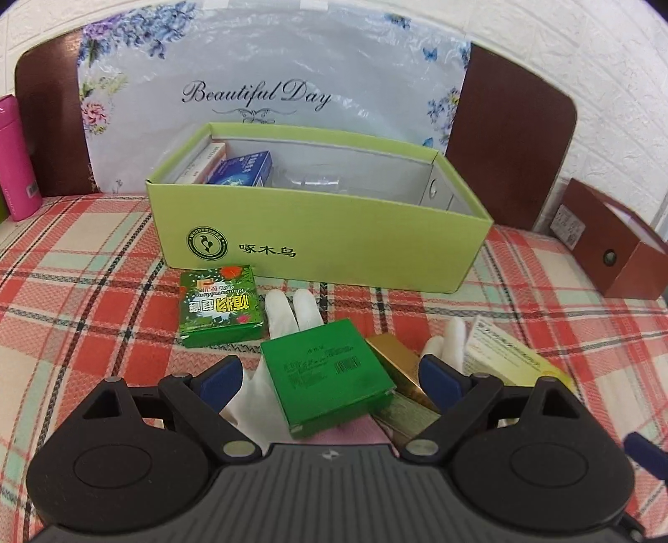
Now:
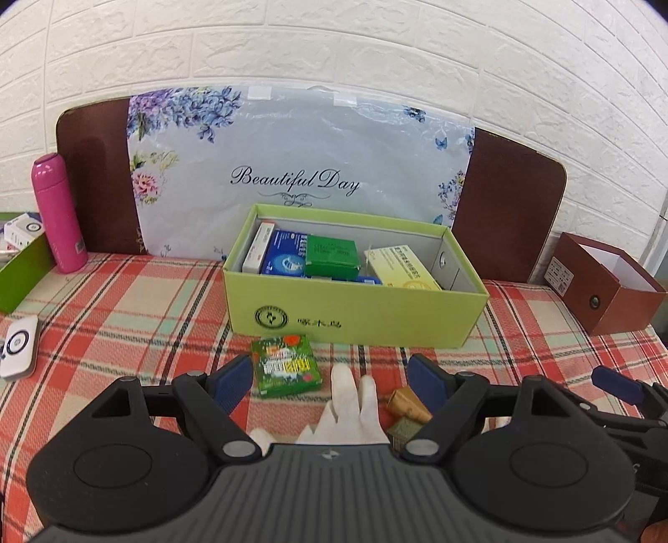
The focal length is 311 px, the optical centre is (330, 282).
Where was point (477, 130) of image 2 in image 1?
[473, 46]
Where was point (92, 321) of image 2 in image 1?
[28, 263]
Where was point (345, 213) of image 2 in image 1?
[313, 129]
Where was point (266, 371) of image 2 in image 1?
[192, 309]
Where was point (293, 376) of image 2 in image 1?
[225, 316]
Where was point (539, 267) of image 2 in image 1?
[544, 216]
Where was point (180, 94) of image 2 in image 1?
[132, 14]
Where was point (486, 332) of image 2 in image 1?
[486, 278]
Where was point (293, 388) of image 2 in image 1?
[225, 333]
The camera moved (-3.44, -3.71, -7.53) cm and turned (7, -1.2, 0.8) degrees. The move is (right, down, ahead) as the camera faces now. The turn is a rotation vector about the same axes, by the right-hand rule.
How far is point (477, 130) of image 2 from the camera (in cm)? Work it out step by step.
In image 1: (473, 46)
Lens distortion: too large to triangulate
Depth by eye ≈ 36.1 cm
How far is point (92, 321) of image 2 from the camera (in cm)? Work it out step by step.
In image 1: (28, 263)
Lens distortion: too large to triangulate
Depth by eye ≈ 30.4 cm
